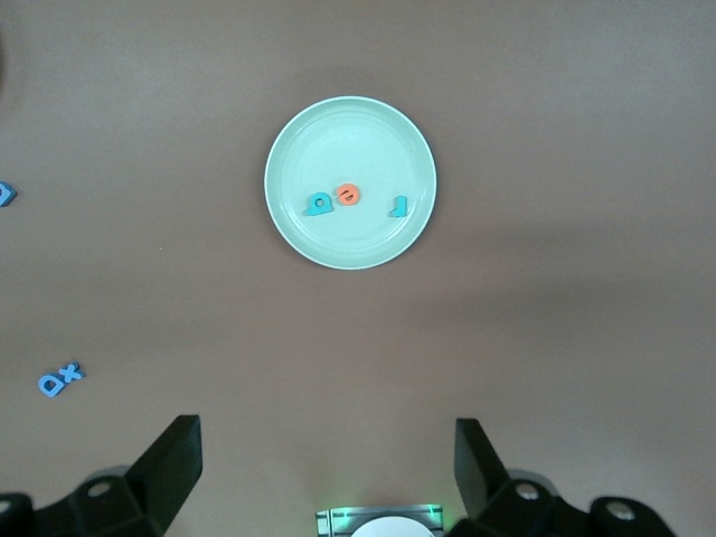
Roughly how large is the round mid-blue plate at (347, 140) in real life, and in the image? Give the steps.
Actual size ≈ 19.7 cm
Edge pixels: (350, 96), (350, 269)
Apparent size = 269 − 96 = 173 px
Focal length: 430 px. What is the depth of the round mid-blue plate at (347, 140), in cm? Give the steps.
Depth = focal length × actual size / apparent size = 430 × 19.7 / 173 = 49.0 cm
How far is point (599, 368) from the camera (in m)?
0.600
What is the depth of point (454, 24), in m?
0.473
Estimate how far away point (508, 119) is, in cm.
50.3
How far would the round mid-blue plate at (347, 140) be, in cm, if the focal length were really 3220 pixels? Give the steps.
Depth = focal length × actual size / apparent size = 3220 × 19.7 / 173 = 366.7 cm
